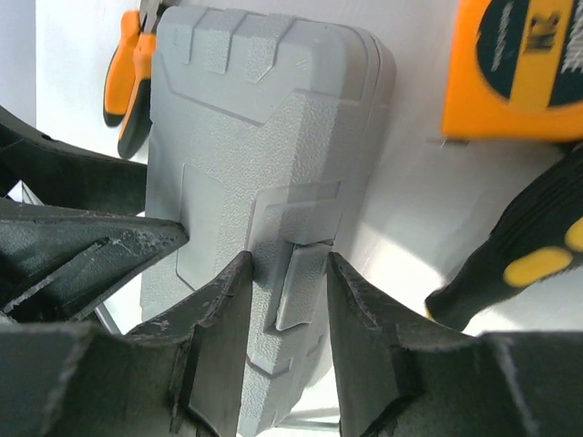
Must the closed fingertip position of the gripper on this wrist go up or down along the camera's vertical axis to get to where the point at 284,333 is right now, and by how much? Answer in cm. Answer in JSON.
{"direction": "down", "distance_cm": 3.3}

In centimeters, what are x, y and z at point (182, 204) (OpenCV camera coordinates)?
(-5.5, -0.7, 17.6)

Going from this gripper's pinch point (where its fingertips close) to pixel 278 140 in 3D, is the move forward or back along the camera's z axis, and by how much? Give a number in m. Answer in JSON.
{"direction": "back", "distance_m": 0.022}

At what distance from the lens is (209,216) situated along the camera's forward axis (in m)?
0.16

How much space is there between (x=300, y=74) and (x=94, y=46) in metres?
0.30

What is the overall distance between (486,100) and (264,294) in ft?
0.35

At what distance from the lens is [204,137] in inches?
6.07

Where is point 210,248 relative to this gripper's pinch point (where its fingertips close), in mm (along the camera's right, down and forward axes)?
(-37, -3, 17)

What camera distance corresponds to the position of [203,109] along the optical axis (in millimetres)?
151

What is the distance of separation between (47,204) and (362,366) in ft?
0.73

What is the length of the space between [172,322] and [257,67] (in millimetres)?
92

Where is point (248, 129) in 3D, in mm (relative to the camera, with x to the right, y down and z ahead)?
(-18, -34, 136)

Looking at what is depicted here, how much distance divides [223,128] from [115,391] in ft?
0.39

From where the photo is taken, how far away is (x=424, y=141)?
0.14 m

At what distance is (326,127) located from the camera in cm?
11.8

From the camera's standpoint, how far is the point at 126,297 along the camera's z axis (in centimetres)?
36.8

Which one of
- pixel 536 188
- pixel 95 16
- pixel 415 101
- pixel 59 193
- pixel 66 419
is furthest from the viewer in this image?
pixel 95 16

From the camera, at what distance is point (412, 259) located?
0.15 m

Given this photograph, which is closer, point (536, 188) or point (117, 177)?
point (536, 188)

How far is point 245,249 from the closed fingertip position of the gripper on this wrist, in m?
0.02

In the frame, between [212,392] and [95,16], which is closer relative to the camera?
[212,392]

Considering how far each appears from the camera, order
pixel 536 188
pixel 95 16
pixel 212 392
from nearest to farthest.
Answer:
pixel 212 392, pixel 536 188, pixel 95 16

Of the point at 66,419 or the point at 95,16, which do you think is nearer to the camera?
the point at 66,419

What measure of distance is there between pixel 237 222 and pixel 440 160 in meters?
0.09

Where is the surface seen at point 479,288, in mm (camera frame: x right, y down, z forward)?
(64, 24, 122)

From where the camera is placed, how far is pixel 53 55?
394 mm

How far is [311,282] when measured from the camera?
5.87 inches
